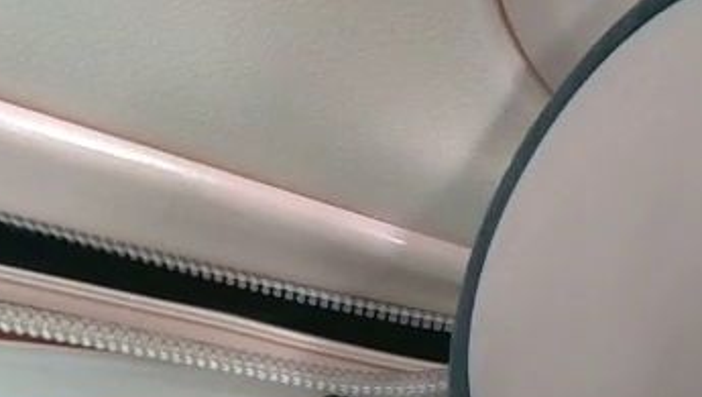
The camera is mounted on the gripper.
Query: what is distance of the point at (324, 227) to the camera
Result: about 14.4 centimeters
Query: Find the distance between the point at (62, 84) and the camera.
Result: about 12.6 centimeters
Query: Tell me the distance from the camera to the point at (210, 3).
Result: about 11.9 centimeters
